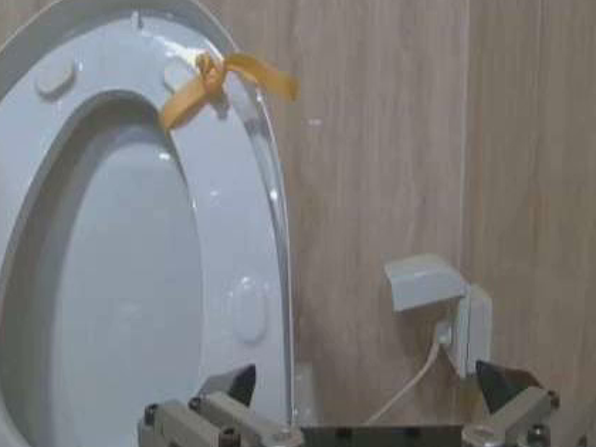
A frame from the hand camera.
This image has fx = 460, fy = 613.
Q1. What's the front-to-back distance from the point at (595,294) to the point at (552,285), relative to the camera?
A1. 72 mm

Q2. Estimate, in the real 3D scene, the distance from the point at (224,315) to the point at (410,2).
A2. 535 mm

Q3. What's the camera's distance to the point at (410,2)?
A3. 757 mm

Q4. What's the range from the camera to the point at (321,83)?
A4. 766 mm

Q5. What distance separates the point at (417,21) from the camera?
A5. 757 mm

